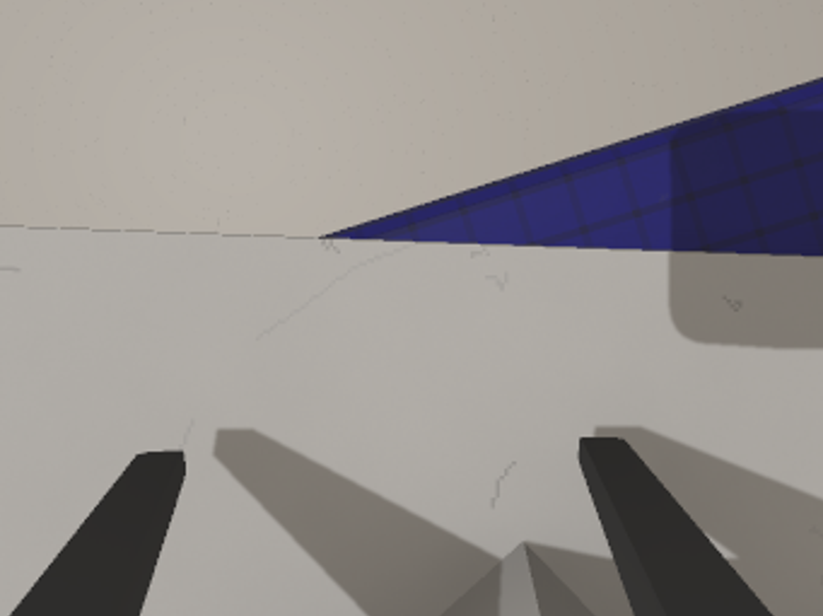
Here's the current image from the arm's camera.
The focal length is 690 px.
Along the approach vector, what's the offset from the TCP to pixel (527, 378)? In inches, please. 0.4
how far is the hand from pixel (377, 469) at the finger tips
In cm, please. 1.2
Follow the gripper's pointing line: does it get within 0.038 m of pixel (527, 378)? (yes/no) Yes.
